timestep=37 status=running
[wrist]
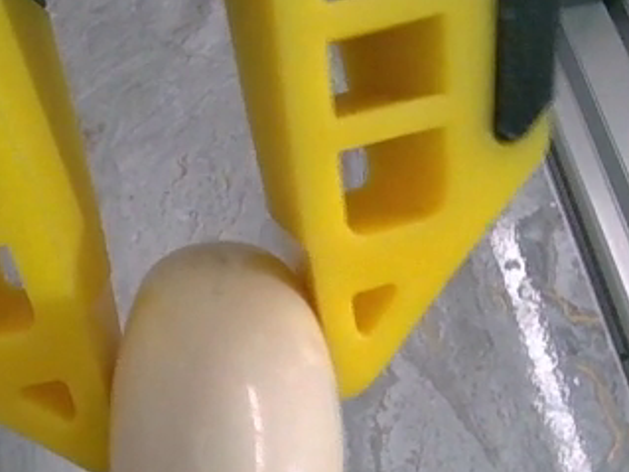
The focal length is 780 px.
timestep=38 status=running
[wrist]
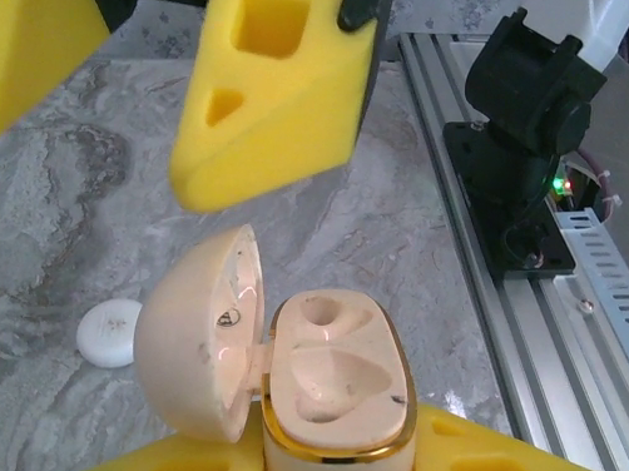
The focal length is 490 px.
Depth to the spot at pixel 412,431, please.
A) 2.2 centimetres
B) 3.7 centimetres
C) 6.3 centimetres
C

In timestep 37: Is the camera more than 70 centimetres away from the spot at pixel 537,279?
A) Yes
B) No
B

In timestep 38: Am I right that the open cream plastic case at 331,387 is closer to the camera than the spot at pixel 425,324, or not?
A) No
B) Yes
B

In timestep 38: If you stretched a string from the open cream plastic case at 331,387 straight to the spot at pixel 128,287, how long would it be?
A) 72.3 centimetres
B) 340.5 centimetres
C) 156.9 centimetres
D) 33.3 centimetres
D

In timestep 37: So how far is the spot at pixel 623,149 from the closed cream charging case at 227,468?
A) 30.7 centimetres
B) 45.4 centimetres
A

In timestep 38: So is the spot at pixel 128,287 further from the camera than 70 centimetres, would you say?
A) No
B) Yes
A

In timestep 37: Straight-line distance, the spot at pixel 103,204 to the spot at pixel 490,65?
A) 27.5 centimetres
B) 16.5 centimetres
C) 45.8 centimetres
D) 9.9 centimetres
A

